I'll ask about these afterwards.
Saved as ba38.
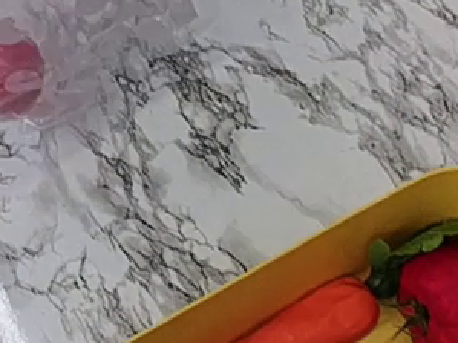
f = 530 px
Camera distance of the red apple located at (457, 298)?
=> 27.6 cm
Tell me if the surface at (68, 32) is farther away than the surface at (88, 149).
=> No
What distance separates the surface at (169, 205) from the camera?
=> 41.5 cm
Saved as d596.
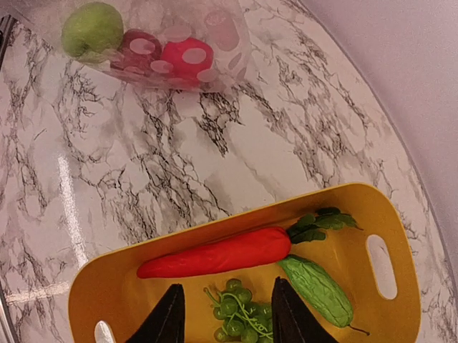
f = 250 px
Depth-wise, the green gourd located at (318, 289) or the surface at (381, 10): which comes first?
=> The green gourd located at (318, 289)
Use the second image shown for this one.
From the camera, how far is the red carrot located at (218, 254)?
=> 25.0 cm
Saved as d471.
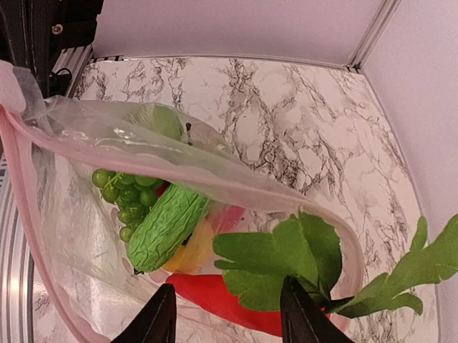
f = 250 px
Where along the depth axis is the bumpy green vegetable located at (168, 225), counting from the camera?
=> 19.6 cm
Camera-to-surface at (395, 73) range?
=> 46.8 cm
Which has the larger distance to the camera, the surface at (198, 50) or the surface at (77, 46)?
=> The surface at (198, 50)
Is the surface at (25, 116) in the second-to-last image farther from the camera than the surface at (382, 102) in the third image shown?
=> No
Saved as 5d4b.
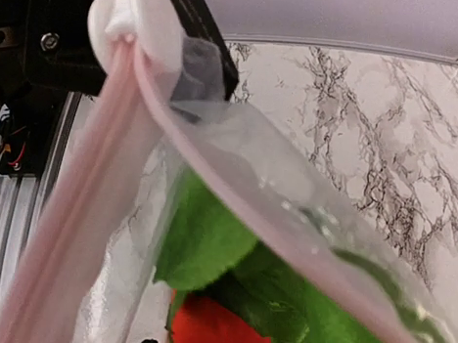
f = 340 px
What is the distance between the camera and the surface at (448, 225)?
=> 35.3 cm
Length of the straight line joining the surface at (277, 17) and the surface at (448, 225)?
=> 42.1 cm
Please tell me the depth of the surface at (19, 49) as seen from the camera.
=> 10.5 cm
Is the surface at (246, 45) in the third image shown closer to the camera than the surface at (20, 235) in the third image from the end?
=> No
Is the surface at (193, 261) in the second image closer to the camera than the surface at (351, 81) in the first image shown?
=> Yes
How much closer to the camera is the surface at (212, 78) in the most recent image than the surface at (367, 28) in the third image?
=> 43.6 cm
